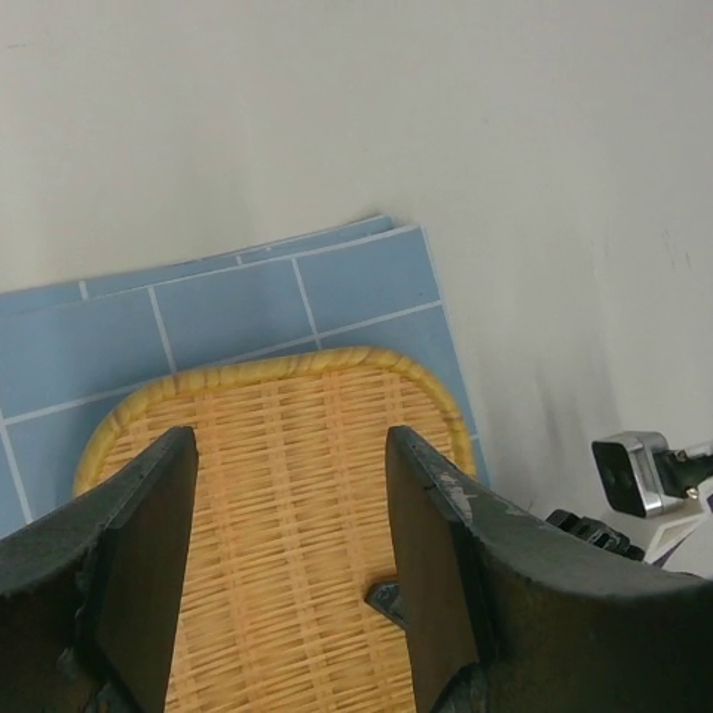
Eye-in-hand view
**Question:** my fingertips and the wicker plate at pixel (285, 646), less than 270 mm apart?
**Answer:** yes

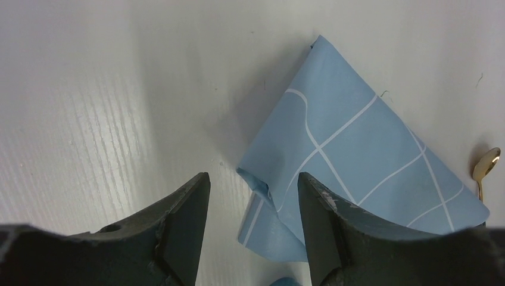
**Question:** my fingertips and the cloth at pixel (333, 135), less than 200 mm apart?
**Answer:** yes

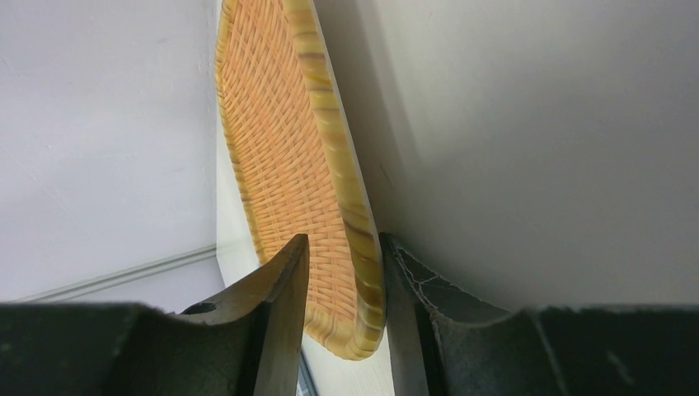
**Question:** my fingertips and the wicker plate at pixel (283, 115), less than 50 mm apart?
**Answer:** no

